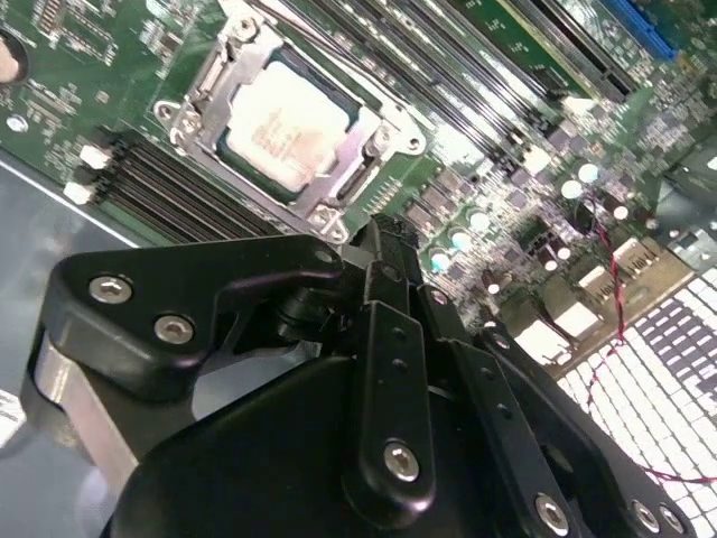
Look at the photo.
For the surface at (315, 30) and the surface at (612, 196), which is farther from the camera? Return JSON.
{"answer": "surface at (612, 196)"}
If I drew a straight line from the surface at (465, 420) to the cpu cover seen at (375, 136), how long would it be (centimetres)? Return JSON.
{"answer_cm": 13}
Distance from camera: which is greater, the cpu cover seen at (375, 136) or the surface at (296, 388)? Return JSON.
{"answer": "cpu cover seen at (375, 136)"}
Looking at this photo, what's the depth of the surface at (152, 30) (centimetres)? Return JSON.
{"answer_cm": 18}
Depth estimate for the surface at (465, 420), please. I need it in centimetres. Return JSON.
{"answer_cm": 8}
